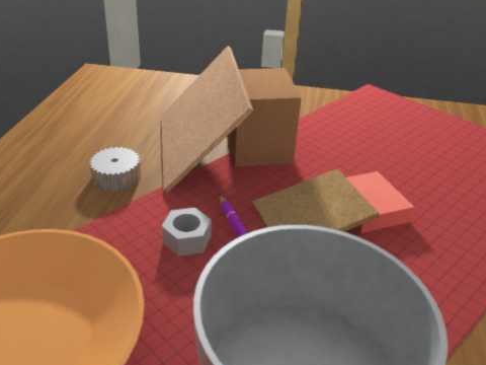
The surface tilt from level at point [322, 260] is 85 deg.
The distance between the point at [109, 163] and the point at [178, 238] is 113 mm.
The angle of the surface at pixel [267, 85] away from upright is 90 deg.
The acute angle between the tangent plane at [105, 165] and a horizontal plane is 1 deg.
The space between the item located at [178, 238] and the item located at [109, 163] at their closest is 64 mm.
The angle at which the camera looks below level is 36 deg.
